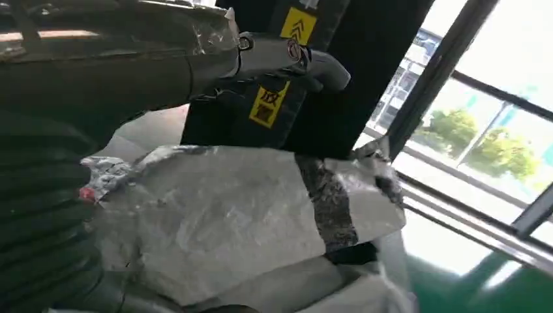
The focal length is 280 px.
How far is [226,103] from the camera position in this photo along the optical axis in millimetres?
257

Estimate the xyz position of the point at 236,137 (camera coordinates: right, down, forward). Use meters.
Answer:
(-0.042, -0.019, 0.268)

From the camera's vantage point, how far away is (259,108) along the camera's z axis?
0.823ft

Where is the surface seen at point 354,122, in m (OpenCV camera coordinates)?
(0.065, -0.031, 0.245)

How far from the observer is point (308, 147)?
0.26 metres

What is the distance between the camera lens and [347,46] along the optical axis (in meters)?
0.21

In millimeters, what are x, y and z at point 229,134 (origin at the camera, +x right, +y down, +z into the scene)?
(-48, -22, 268)

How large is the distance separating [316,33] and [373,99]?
7.2 centimetres

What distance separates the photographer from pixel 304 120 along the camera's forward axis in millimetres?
248

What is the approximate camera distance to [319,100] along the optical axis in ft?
0.78

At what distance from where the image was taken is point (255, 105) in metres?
0.25

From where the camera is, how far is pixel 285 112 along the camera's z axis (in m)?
0.25

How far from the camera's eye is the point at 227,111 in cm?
26.0
